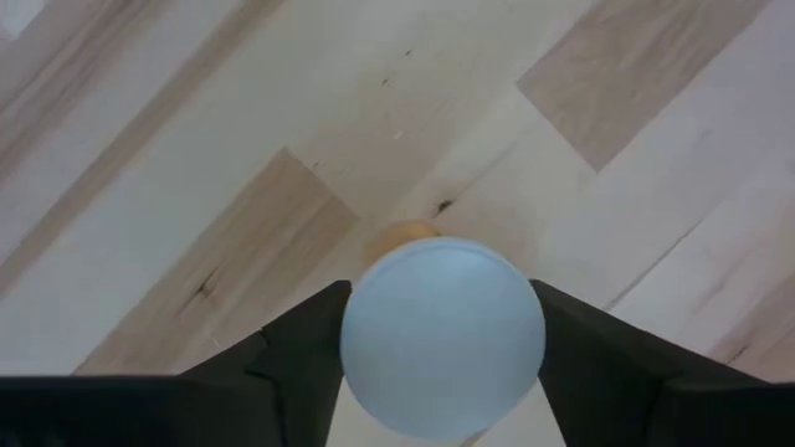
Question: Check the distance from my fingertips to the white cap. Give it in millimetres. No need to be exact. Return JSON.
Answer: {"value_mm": 26}

